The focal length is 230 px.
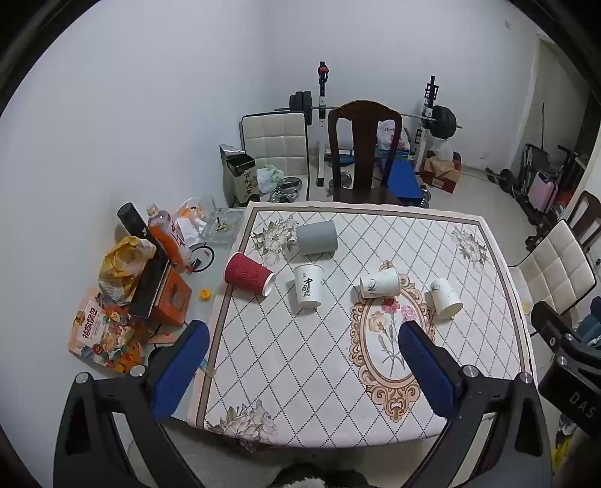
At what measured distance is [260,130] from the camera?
1.257 m

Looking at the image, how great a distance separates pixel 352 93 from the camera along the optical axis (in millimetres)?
1768

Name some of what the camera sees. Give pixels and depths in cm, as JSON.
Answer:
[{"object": "dark wooden chair", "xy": [363, 150], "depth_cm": 118.5}, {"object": "white cup", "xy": [379, 282], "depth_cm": 51.0}, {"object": "patterned tablecloth", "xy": [301, 375], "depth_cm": 44.6}, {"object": "bottle", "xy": [165, 244], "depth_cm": 55.0}, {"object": "grey cup", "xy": [316, 237], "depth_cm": 59.0}, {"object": "red ribbed cup", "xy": [249, 274], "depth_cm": 53.4}]

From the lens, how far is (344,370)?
44.6 cm

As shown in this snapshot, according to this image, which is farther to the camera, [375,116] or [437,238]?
[375,116]

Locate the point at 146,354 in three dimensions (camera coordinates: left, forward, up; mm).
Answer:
(413, 471, -266)

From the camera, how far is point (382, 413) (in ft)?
1.239

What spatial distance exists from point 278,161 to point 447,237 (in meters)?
1.100

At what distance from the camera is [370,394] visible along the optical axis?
407 millimetres

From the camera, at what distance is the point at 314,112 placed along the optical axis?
186.0cm

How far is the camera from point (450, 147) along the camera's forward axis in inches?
67.84

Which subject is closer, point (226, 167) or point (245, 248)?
point (245, 248)

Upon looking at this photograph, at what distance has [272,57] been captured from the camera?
151.2 centimetres

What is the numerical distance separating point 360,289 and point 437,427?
401 mm

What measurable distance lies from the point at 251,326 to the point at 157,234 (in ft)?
1.117

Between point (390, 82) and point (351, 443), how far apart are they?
2.490 m

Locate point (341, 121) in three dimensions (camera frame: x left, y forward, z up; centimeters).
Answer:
(-40.4, 207.2, 136.2)

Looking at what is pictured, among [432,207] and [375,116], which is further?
[432,207]
